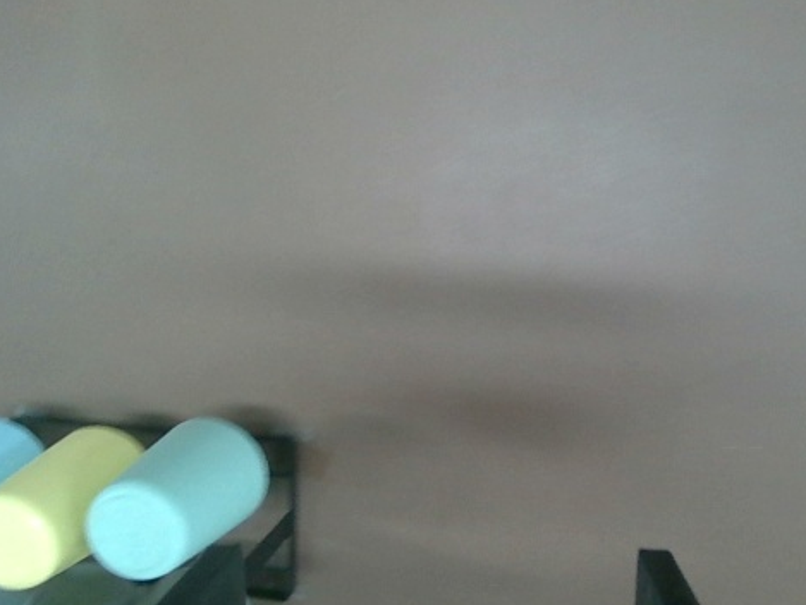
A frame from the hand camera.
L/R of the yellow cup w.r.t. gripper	left
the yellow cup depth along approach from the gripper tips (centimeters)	19
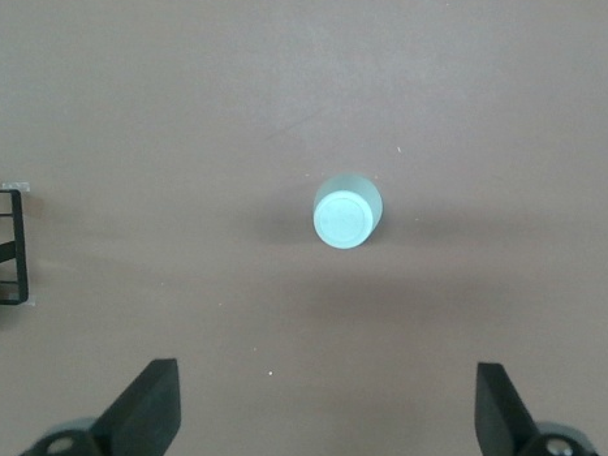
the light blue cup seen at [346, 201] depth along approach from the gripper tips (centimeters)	31
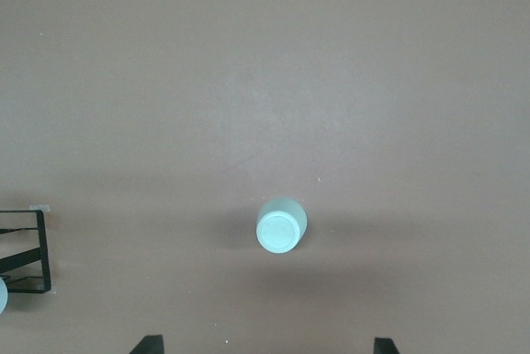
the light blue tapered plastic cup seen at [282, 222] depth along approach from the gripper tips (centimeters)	30
